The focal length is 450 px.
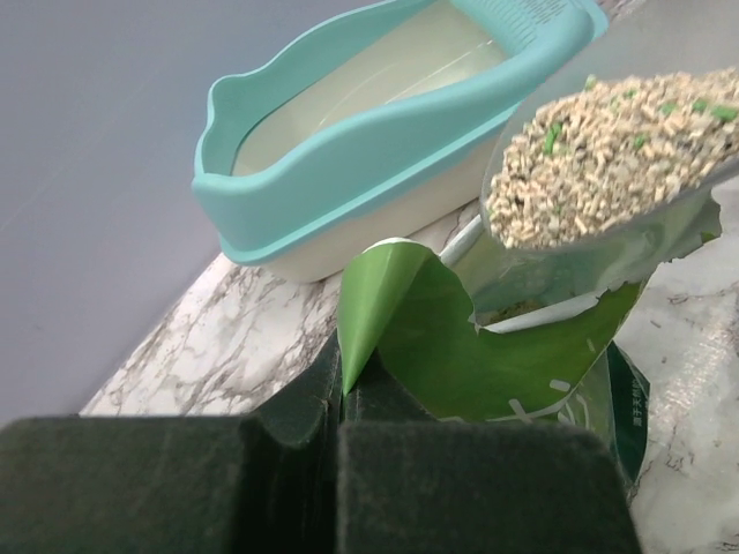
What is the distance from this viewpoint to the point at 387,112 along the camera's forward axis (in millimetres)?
406

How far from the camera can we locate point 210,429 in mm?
34

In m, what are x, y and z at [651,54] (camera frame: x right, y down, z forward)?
(0.080, -0.066, 0.129)

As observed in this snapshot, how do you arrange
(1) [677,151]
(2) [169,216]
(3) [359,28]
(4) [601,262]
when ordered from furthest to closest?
1. (2) [169,216]
2. (3) [359,28]
3. (4) [601,262]
4. (1) [677,151]

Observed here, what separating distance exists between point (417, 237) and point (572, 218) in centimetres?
39.4

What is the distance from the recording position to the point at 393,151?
1.393 feet

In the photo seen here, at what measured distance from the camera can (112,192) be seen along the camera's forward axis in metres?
0.611

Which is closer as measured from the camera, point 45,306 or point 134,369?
point 45,306

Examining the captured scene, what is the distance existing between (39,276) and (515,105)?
2.051 feet

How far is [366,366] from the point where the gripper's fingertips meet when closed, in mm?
42

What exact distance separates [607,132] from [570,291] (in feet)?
0.193

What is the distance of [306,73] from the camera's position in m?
0.643

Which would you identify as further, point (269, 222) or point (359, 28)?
point (359, 28)

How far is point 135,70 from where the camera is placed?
571 mm

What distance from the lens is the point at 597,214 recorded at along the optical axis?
118mm

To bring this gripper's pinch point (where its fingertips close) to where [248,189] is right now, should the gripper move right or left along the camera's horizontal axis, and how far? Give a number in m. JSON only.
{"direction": "left", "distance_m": 0.115}

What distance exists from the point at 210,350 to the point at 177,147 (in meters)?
0.292

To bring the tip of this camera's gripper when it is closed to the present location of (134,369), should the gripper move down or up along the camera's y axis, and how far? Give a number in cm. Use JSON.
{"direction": "down", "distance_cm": 11.3}

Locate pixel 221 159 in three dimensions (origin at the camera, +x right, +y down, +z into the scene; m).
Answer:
(-0.202, -0.164, 0.601)

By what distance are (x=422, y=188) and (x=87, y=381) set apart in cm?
60.0

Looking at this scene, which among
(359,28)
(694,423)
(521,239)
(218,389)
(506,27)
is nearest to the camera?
(521,239)

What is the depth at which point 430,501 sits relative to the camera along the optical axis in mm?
30

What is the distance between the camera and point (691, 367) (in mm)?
311

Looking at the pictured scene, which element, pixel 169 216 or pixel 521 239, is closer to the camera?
pixel 521 239

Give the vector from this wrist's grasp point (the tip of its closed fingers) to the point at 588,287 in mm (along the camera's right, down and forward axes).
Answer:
(81, -17, 7)

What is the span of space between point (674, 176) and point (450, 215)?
40.2cm

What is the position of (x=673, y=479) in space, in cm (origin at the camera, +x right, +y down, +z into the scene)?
(19.1, 12.5, 28.3)
